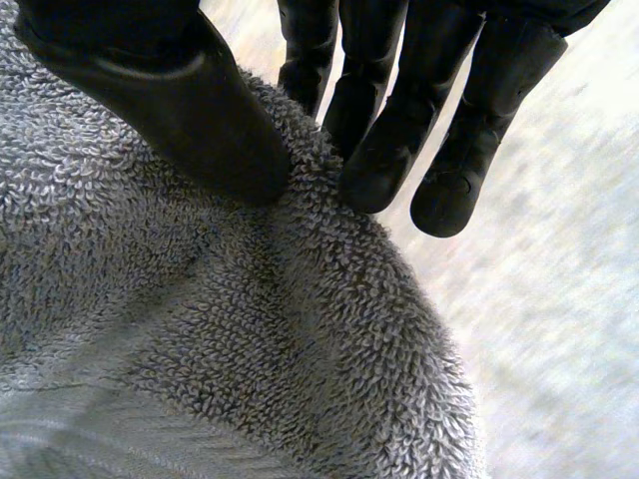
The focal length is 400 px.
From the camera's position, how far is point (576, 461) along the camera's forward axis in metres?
0.57

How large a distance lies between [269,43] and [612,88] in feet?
1.71

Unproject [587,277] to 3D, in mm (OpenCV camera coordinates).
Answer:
(392, 60, 563)

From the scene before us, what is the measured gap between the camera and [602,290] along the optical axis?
1.824 feet

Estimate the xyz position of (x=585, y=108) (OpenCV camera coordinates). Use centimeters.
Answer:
(38.4, -18.2, 55.5)

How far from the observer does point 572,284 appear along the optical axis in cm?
57.1

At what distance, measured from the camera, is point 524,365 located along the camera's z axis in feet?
1.96

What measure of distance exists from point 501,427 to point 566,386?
117 millimetres

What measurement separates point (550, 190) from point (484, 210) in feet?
0.31

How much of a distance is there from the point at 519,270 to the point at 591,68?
0.30 metres

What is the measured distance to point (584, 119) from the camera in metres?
0.56

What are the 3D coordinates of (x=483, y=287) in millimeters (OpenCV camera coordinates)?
(265, 82, 620)

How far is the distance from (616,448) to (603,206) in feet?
1.13

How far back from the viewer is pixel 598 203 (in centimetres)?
55.4

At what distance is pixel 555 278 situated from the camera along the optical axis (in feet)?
1.90

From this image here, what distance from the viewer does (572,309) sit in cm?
57.1

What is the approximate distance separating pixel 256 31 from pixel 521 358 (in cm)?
68.9

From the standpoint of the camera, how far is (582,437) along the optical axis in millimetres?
569
